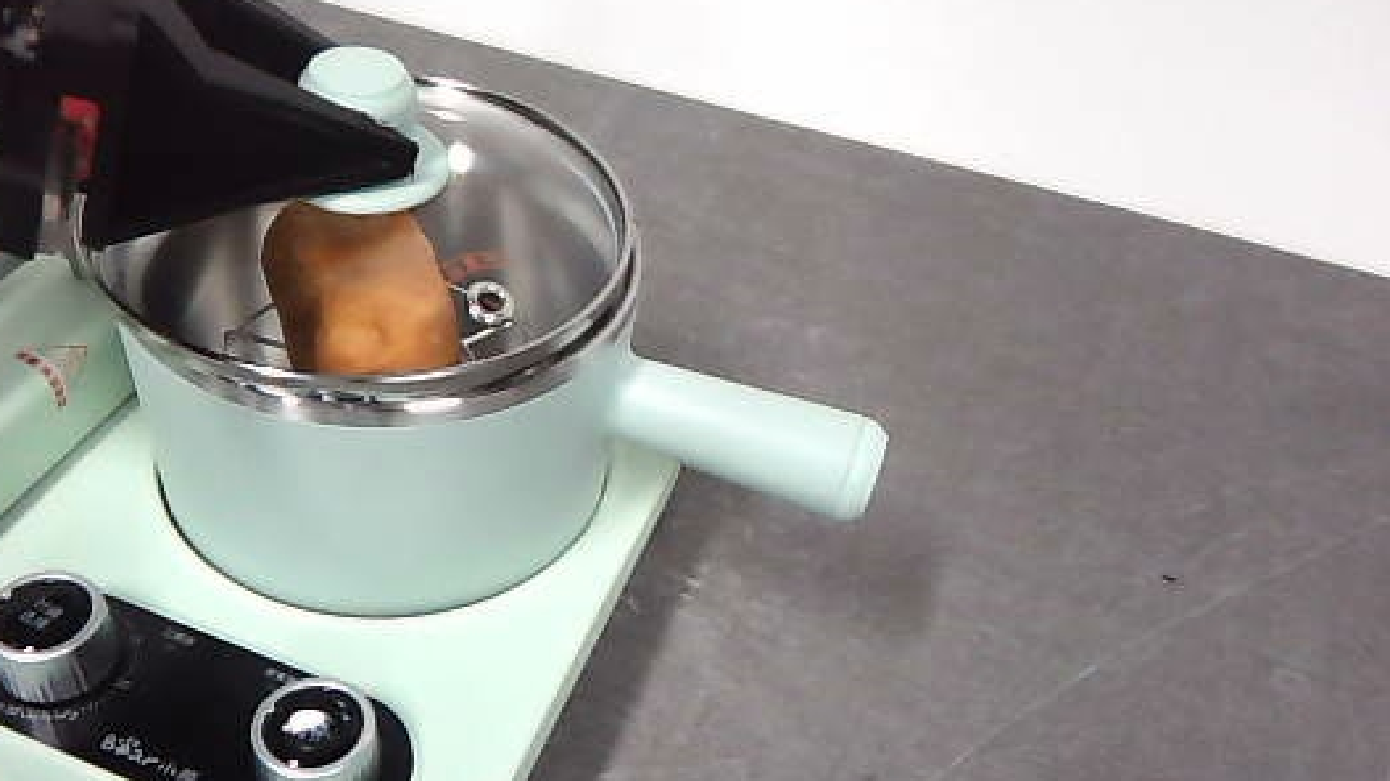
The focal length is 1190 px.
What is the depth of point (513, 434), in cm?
33.5
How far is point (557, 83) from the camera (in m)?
0.753
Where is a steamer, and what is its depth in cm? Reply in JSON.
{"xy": [396, 486], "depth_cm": 33.4}
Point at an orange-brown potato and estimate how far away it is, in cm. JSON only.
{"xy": [362, 294], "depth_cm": 35.0}
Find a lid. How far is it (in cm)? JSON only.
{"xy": [523, 212], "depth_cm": 39.4}
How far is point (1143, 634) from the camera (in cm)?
47.2
